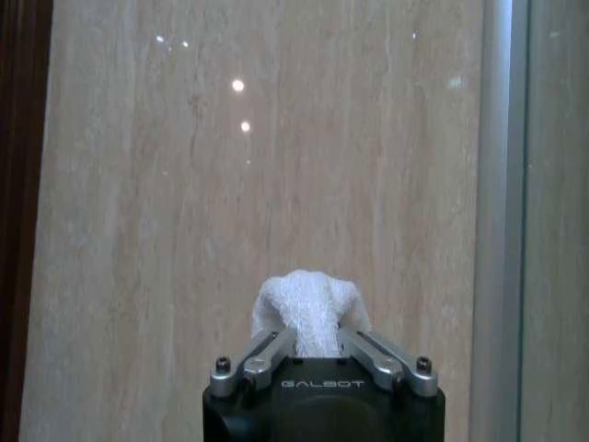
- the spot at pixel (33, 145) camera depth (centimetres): 30
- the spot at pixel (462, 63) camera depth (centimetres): 38
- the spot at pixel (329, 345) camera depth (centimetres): 16
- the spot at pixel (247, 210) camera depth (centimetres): 34
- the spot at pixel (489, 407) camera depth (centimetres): 34
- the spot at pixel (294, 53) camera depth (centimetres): 36
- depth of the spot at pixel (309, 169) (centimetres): 35
